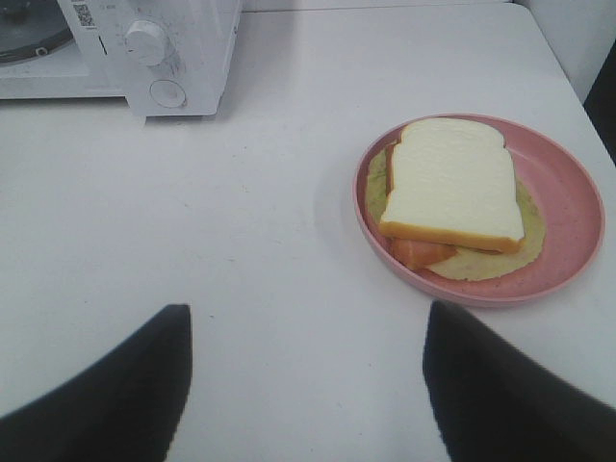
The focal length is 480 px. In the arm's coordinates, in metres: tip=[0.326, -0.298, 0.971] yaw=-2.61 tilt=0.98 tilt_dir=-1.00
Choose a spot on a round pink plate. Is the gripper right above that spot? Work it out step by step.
Round pink plate: at (567, 207)
Where the gripper would land: below the image
Error right in the image ~ 0.224 m
Error up in the image ~ 0.208 m
Image right, in the arm's axes = (cos(yaw), sin(yaw)) = (cos(-2.61), sin(-2.61)) = (-0.862, -0.507)
Image up, in the arm's axes = (-sin(yaw), cos(yaw)) = (0.507, -0.862)
Move = error right * image right + error up * image up = 0.224 * (-0.862, -0.507) + 0.208 * (0.507, -0.862) = (-0.088, -0.293) m
Target = tip + move = (0.326, -0.298) + (-0.088, -0.293) = (0.238, -0.591) m
Distance to move = sqrt((-0.088)**2 + (-0.293)**2) = 0.306 m
Lined up (within 0.02 m)? 0.306 >= 0.02, so no
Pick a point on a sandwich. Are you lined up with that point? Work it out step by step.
Sandwich: at (452, 187)
Where the gripper would land: below the image
Error right in the image ~ 0.113 m
Error up in the image ~ 0.202 m
Image right, in the arm's axes = (cos(yaw), sin(yaw)) = (cos(-2.61), sin(-2.61)) = (-0.862, -0.507)
Image up, in the arm's axes = (-sin(yaw), cos(yaw)) = (0.507, -0.862)
Move = error right * image right + error up * image up = 0.113 * (-0.862, -0.507) + 0.202 * (0.507, -0.862) = (0.005, -0.231) m
Target = tip + move = (0.326, -0.298) + (0.005, -0.231) = (0.331, -0.529) m
Distance to move = sqrt(0.005**2 + (-0.231)**2) = 0.231 m
Lined up (within 0.02 m)? 0.231 >= 0.02, so no
